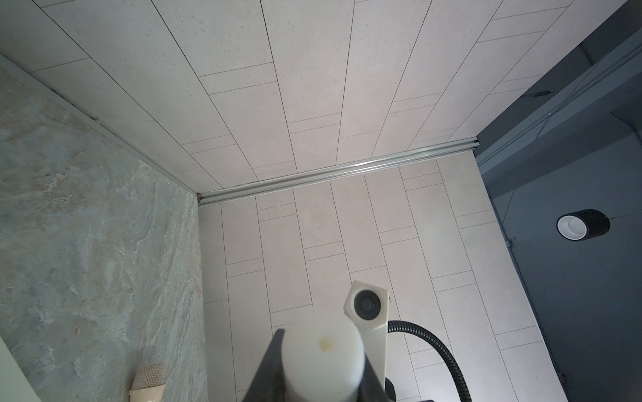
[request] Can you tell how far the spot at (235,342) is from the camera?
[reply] 66.5 cm.
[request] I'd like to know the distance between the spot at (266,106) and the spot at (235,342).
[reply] 61.0 cm.
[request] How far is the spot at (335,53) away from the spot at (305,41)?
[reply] 5.8 cm.
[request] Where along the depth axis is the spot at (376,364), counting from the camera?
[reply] 18.9 cm.
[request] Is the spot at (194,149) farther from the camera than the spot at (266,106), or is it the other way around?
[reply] The spot at (194,149).
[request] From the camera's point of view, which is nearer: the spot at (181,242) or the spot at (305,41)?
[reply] The spot at (305,41).
